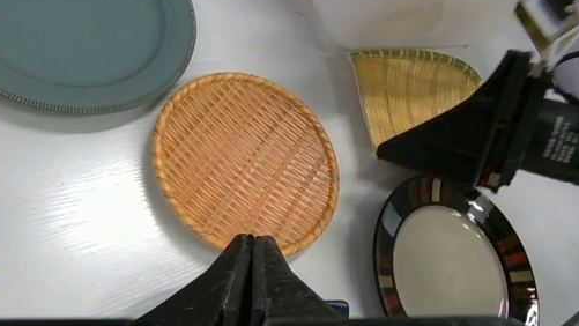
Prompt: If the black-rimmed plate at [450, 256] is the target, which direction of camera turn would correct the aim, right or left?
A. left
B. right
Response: B

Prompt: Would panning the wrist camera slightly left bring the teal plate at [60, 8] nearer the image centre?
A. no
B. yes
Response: B

